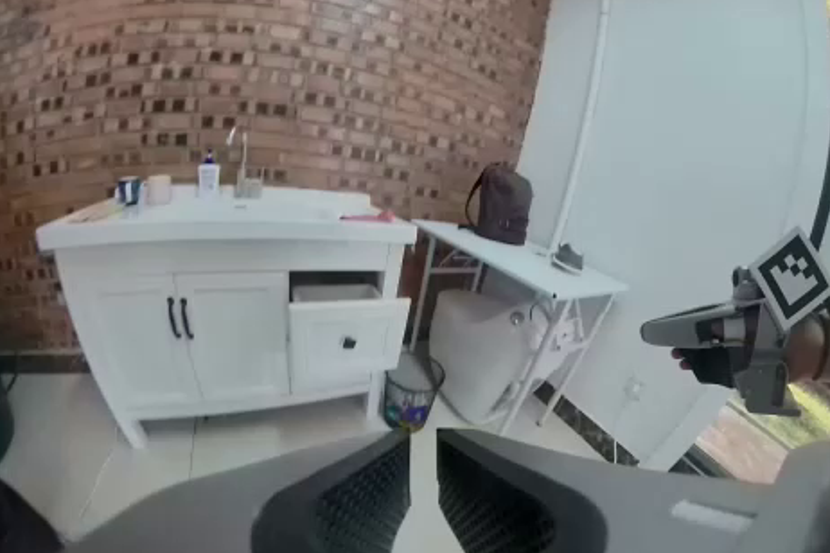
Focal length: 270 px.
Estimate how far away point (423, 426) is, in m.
1.114
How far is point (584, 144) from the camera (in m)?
1.099
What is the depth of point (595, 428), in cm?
112.9
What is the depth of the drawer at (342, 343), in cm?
69.3
